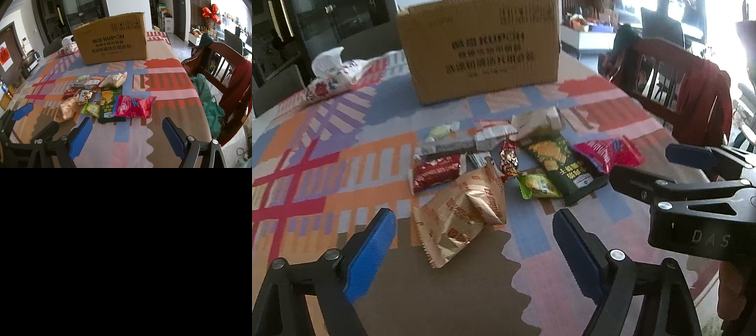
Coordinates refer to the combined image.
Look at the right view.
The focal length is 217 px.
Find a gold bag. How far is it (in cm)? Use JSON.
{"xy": [462, 214], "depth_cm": 15.1}
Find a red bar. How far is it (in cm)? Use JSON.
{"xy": [436, 173], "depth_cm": 20.8}
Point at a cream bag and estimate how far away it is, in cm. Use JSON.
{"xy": [537, 122], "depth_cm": 23.1}
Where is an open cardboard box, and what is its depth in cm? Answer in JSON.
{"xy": [483, 46], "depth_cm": 27.7}
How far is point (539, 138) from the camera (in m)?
0.23
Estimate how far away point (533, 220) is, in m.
0.17
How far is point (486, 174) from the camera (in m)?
0.18
